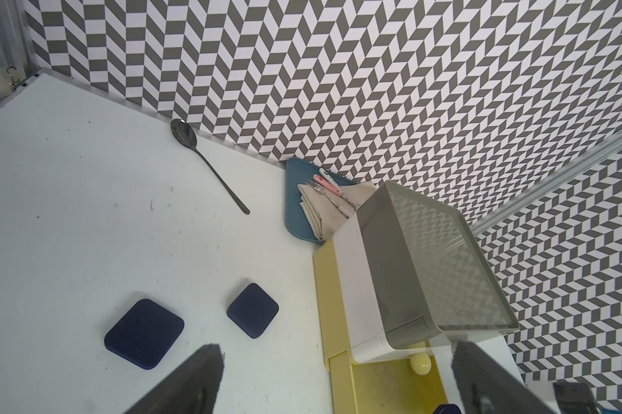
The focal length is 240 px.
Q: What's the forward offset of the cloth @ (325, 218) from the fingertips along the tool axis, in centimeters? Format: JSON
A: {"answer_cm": 39.6}
